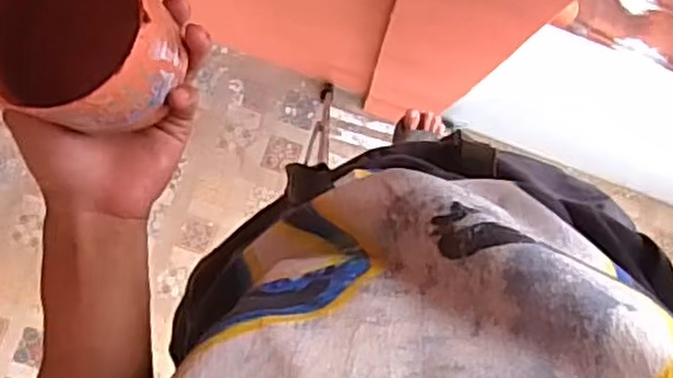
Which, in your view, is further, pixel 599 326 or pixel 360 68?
pixel 360 68

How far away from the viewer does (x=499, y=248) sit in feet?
1.019

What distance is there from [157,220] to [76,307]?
6.754ft

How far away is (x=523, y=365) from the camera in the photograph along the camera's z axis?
27.0 cm

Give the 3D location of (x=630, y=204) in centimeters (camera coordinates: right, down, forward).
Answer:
(94.8, 5.1, 235.6)

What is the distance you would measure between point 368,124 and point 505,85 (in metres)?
0.556

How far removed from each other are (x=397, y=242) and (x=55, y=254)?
21.6cm

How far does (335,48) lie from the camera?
2.322 metres

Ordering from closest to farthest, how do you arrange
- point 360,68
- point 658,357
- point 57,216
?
point 658,357 < point 57,216 < point 360,68

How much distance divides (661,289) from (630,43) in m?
2.446

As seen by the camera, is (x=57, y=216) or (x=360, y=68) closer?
(x=57, y=216)

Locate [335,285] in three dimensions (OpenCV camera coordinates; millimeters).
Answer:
(1, 44, 354)

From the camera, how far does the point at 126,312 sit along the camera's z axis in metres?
0.468

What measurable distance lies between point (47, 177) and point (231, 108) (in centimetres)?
200.9

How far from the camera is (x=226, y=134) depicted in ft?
8.007

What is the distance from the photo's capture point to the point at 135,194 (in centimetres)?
46.4

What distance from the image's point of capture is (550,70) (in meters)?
2.277

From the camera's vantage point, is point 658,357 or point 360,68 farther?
point 360,68

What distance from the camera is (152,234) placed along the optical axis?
8.257 ft

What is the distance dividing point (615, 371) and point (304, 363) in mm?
116

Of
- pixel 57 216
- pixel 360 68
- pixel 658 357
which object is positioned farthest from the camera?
pixel 360 68

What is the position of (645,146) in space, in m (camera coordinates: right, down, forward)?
(0.933, -0.127, 2.183)

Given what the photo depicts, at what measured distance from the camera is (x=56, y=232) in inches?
18.06
